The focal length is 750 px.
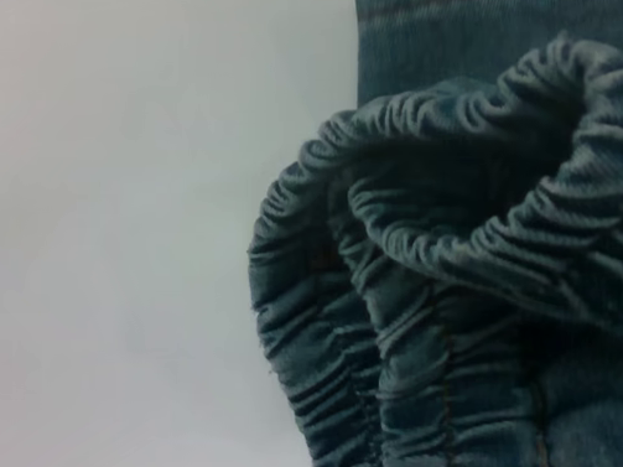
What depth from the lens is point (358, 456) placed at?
0.622ft

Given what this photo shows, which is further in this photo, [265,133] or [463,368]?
[265,133]

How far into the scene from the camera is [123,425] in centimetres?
21.2

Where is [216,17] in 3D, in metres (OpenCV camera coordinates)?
(-0.030, -0.068, 0.239)

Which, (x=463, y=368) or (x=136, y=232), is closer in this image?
(x=463, y=368)

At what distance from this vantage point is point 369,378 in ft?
0.617

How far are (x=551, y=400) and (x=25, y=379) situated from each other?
14.2 centimetres

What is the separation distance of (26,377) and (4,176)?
0.059m

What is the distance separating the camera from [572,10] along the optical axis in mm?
214

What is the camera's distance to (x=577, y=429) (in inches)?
7.17

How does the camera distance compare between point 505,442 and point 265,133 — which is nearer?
point 505,442

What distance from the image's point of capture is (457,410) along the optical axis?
0.183 metres

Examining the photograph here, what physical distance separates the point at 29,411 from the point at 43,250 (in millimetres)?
46

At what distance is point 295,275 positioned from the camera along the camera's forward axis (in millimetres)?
183

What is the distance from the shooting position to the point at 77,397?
21.3 centimetres

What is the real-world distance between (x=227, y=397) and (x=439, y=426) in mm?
64

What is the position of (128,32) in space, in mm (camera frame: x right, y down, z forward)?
(-57, -62, 236)

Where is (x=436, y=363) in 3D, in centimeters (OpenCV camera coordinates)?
(3.0, 3.1, 18.0)

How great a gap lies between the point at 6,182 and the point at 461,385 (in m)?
0.143

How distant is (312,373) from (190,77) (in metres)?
0.103

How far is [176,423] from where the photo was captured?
8.40 inches
